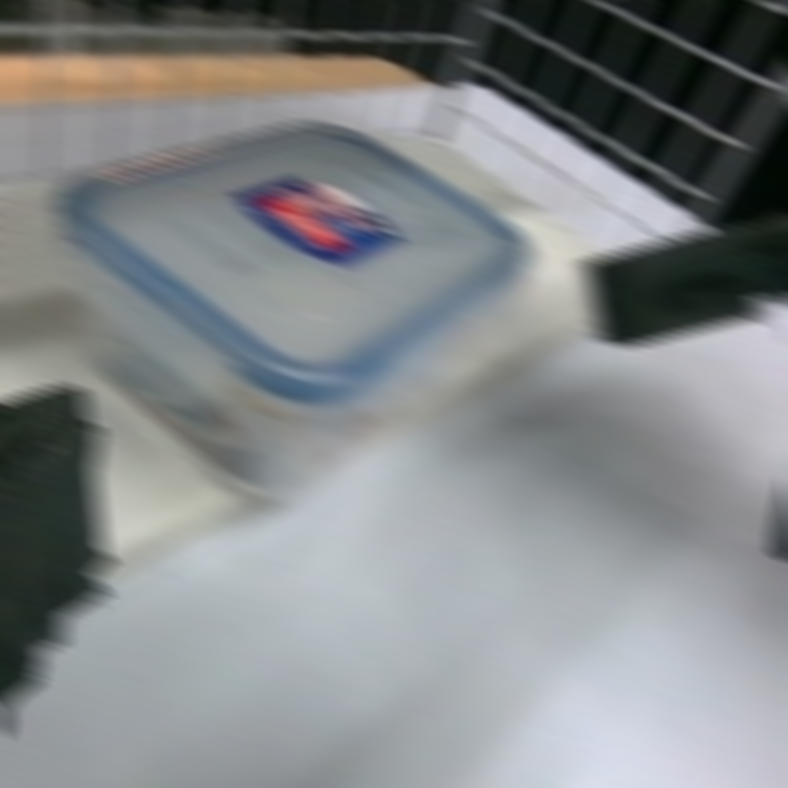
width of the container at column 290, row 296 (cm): 9.6
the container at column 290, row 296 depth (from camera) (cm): 17.2
